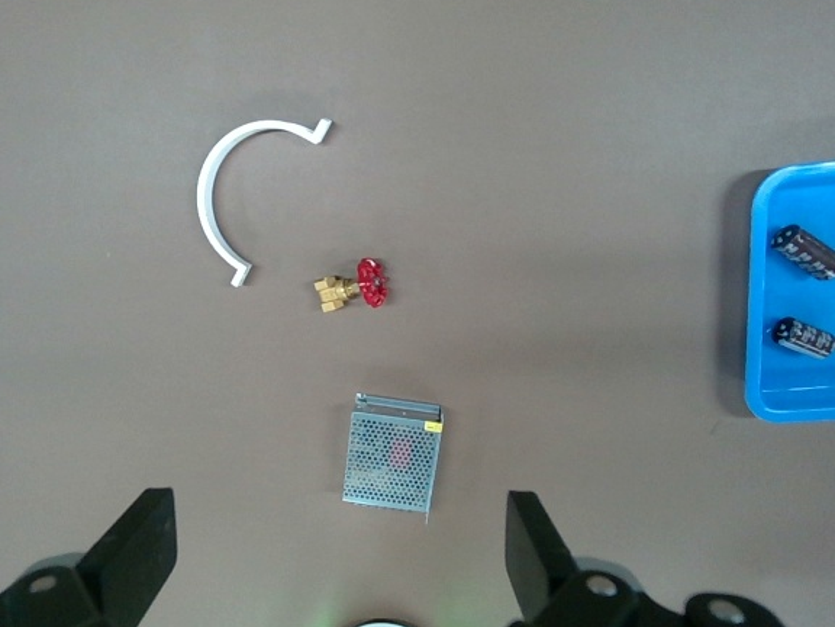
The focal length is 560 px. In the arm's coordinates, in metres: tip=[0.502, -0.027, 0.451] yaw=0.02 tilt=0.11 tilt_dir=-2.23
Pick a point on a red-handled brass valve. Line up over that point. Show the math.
Red-handled brass valve: pixel (334, 289)
Going straight down, the gripper lands at: (395, 293)
Gap right in the picture: about -0.063 m
Gap up in the picture: about 0.008 m
Picture right, in the arm's axes = (cos(yaw), sin(yaw)) = (cos(0.02), sin(0.02)) = (1.000, 0.020)
Picture up, in the arm's axes = (-sin(yaw), cos(yaw)) = (-0.020, 1.000)
Move = gap right * picture right + gap up * picture up = -0.063 * (1.000, 0.020) + 0.008 * (-0.020, 1.000) = (-0.063, 0.007) m
New position = tip + move = (0.502, -0.027) + (-0.063, 0.007) = (0.439, -0.020) m
Length of the move = sqrt((-0.063)^2 + 0.007^2) = 0.063 m
Lined up already (within 0.02 m)? 0.063 >= 0.02, so no
